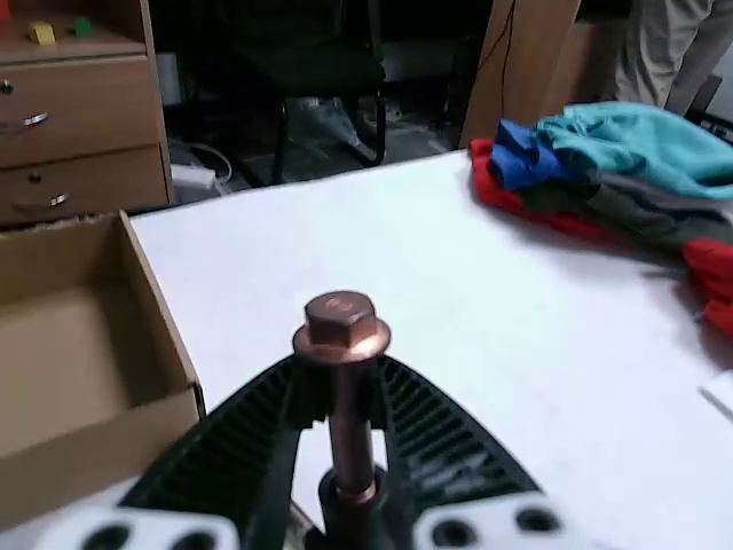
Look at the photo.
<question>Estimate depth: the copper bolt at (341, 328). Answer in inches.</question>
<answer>4.5</answer>
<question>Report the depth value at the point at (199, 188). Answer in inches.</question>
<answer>69.6</answer>
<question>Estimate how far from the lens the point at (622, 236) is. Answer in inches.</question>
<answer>17.1</answer>
